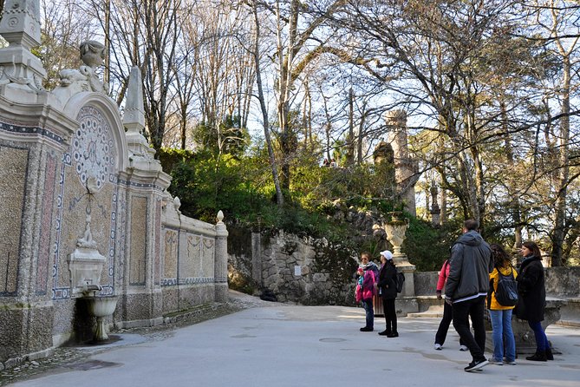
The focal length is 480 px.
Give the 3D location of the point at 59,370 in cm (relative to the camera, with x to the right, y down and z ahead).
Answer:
(-255, 195, 531)

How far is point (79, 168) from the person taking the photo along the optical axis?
7668 millimetres

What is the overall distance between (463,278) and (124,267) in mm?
6436

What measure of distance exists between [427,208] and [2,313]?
98.3ft

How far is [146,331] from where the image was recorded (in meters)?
8.90

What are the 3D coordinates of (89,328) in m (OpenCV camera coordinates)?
(-3.19, 2.15, 7.66)

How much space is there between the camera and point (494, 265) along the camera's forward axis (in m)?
5.80

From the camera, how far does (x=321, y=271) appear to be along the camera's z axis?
19.6m

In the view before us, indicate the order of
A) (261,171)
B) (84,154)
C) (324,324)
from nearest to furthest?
(84,154) < (324,324) < (261,171)

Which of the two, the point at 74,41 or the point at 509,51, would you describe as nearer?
the point at 509,51

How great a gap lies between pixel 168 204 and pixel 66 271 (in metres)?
4.27

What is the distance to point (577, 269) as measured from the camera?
1067 centimetres

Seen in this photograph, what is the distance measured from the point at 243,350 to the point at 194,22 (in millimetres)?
23571

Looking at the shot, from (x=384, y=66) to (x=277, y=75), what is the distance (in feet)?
45.3

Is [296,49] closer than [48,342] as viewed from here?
No

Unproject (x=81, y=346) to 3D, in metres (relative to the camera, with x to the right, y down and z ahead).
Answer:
(-3.09, 2.27, 7.14)

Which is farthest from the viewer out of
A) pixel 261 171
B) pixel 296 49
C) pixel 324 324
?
pixel 296 49

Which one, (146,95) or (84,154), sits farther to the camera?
(146,95)

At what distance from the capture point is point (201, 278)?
13711 millimetres

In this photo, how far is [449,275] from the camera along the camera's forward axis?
520 centimetres

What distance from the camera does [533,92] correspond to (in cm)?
938

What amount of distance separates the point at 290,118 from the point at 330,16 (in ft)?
45.4

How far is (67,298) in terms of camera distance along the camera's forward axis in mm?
7293
